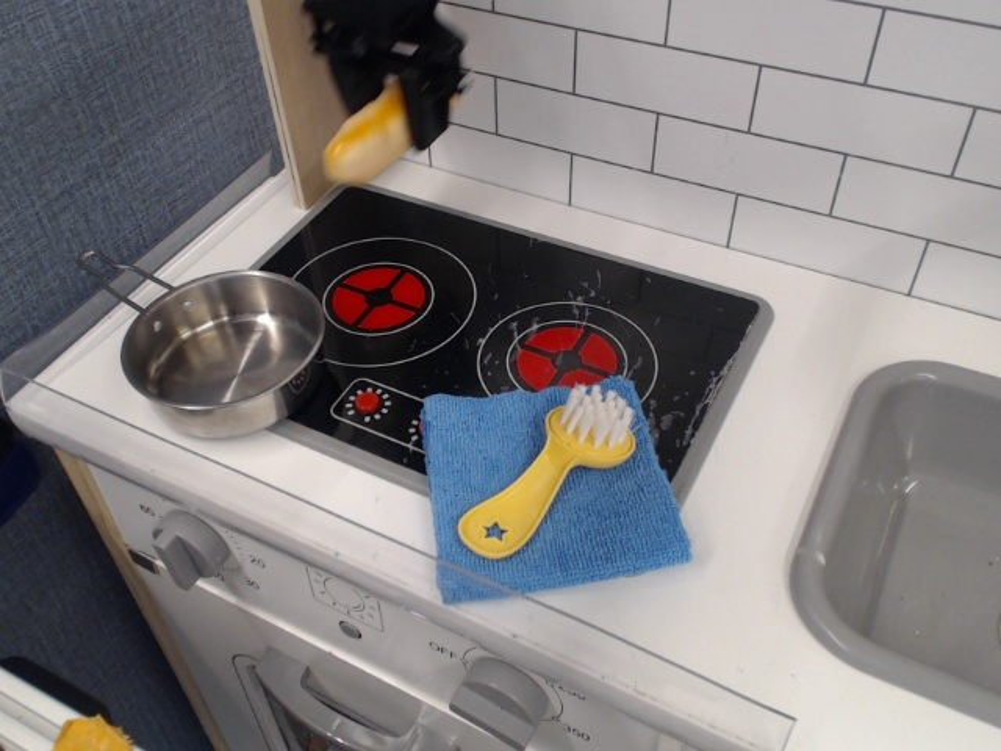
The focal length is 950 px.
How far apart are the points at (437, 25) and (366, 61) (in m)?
0.050
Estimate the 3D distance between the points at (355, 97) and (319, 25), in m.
0.042
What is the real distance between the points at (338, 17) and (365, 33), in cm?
2.6
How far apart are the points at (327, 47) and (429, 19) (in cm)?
6.1
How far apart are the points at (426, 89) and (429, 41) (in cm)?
2.6
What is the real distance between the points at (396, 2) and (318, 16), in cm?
5.3
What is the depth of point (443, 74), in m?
0.483
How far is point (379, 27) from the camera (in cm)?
47.6
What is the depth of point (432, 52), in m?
0.485
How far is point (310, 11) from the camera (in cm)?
50.7
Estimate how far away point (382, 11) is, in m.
0.470
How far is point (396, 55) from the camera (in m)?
0.501
